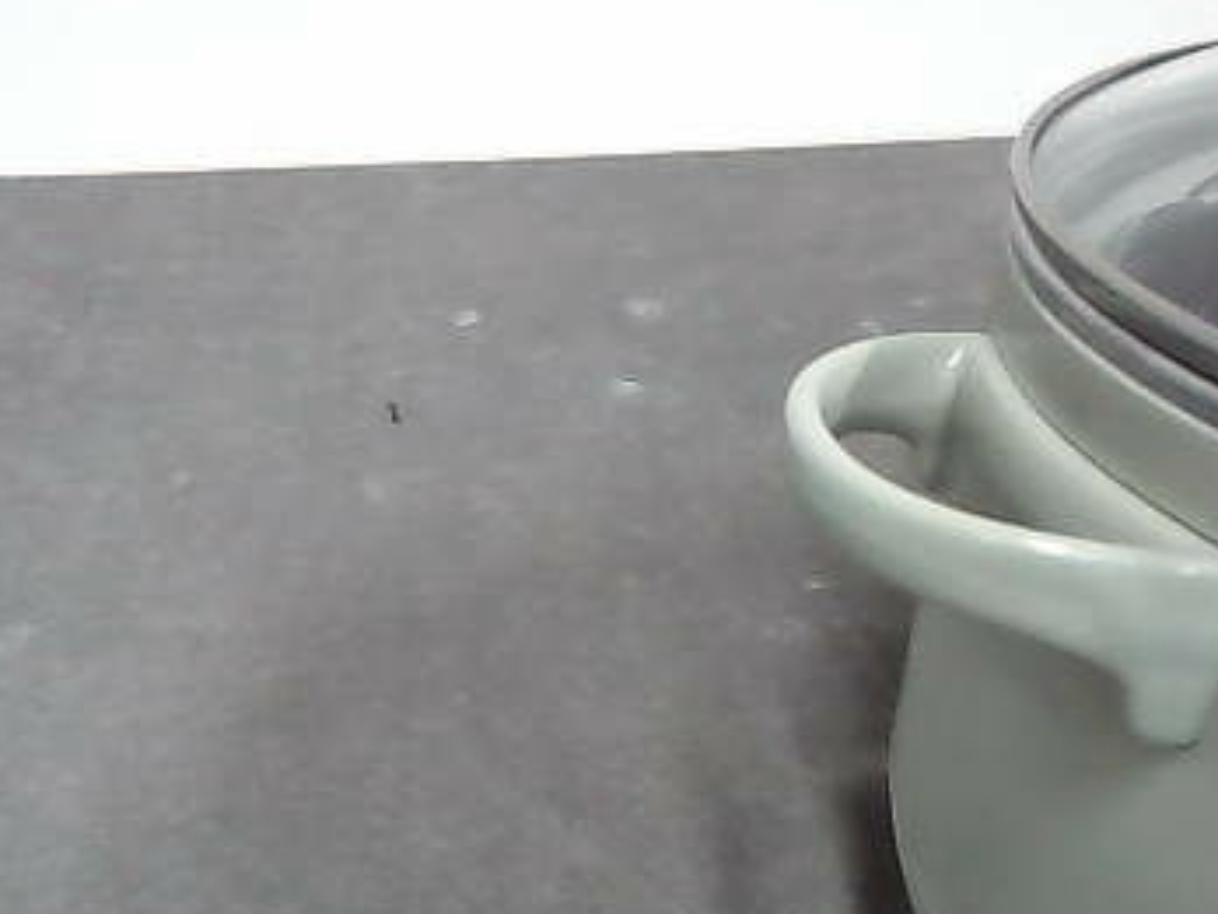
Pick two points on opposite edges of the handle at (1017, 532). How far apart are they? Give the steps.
Actual span ≈ 6.9 cm
Opposite edges: (821, 361), (1208, 700)
Span in pixels = √((1208 − 821)² + (700 − 361)²) = 514 px
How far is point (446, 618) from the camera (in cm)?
40.1
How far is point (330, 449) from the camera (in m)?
0.483
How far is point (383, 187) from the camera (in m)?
0.704
